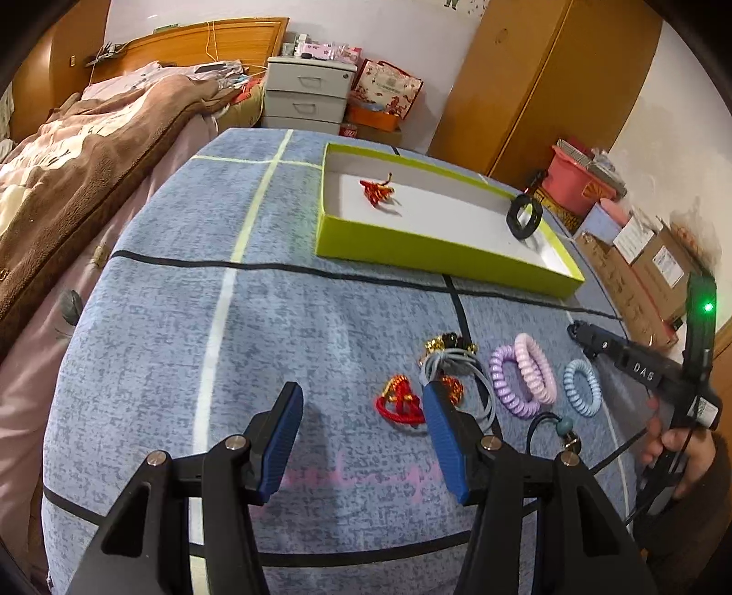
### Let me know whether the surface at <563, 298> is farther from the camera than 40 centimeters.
No

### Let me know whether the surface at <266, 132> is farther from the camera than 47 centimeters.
No

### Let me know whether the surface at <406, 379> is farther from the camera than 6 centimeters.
Yes

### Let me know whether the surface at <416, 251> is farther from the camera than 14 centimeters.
Yes

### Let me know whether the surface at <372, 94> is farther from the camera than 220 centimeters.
No

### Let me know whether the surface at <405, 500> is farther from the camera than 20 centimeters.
No

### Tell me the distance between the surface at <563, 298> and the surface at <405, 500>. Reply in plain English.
Straight-line distance, the surface at <563, 298> to the surface at <405, 500>: 26.9 centimeters.

